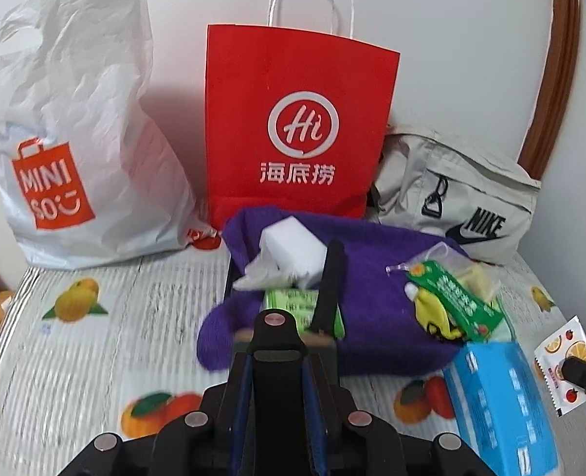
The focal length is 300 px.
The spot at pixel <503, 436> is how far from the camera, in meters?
0.163 meters
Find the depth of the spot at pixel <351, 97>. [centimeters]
33.2 centimeters
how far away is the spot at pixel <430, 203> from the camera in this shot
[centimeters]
41.5 centimeters
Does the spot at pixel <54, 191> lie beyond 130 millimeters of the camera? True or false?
true
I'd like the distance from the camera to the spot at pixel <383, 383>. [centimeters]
25.8 centimeters
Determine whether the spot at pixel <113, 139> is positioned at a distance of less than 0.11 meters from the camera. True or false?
false
